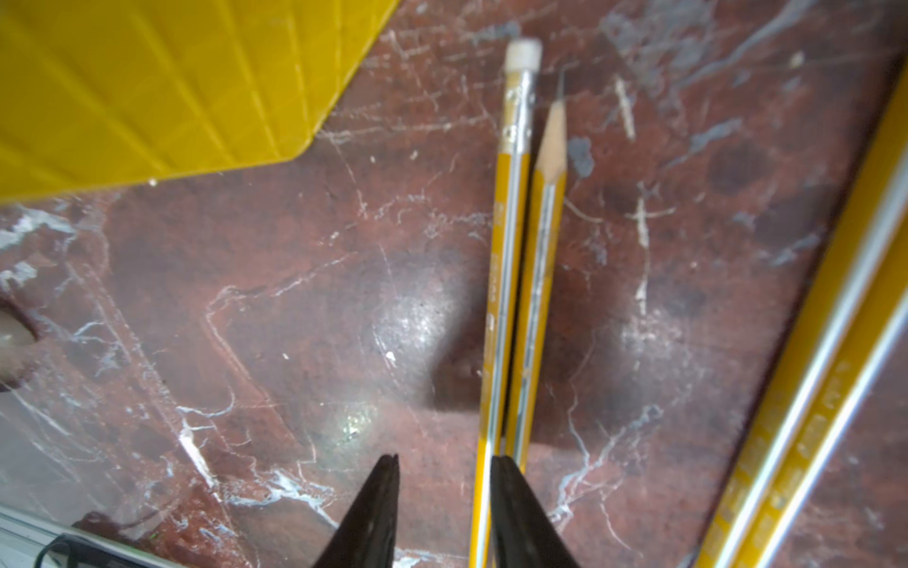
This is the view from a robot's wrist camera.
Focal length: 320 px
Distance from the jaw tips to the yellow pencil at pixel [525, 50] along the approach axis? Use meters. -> 0.015 metres forward.
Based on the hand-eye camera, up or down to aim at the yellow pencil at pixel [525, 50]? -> Looks like up.
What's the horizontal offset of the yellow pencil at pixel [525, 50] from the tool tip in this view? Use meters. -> 0.016 metres right, approximately.
